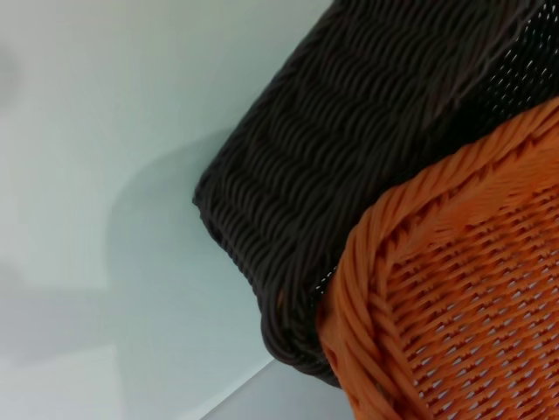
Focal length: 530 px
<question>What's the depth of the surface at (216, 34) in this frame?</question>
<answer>22cm</answer>
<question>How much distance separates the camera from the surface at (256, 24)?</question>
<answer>23cm</answer>
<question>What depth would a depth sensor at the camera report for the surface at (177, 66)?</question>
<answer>21cm</answer>
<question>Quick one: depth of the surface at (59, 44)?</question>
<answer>18cm</answer>
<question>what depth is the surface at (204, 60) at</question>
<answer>22cm</answer>
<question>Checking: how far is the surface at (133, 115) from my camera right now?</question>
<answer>21cm</answer>
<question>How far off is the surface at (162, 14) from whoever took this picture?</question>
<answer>20cm</answer>
